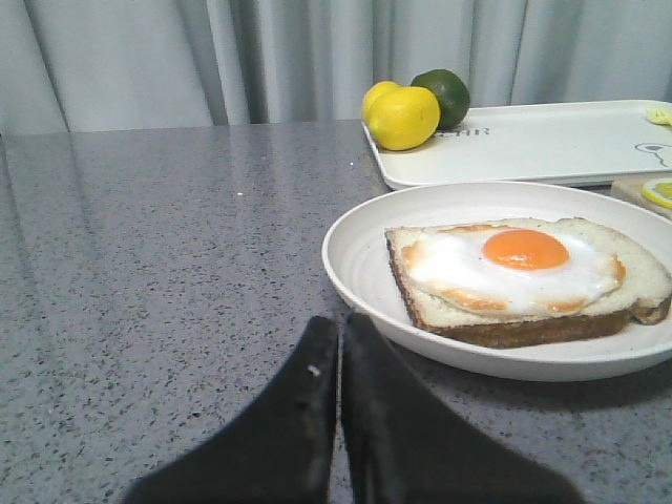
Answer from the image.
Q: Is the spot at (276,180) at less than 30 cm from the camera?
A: no
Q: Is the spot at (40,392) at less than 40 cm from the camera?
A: yes
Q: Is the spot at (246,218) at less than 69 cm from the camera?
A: yes
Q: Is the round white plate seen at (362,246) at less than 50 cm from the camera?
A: yes
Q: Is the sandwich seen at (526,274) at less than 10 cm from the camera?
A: no
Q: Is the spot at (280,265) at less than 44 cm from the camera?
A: yes
